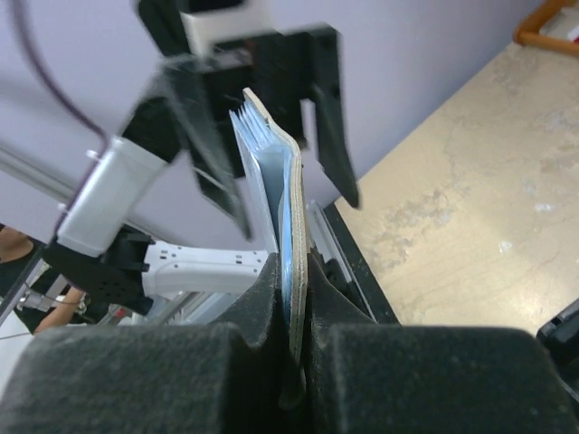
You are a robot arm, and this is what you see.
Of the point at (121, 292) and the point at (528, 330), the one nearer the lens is the point at (528, 330).
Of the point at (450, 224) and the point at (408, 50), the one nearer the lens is the point at (450, 224).
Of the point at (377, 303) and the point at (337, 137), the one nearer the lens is the point at (337, 137).
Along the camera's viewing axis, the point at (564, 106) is 517 mm out.
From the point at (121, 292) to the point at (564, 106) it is 681 mm.
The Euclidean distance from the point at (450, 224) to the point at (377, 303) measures 168 mm.
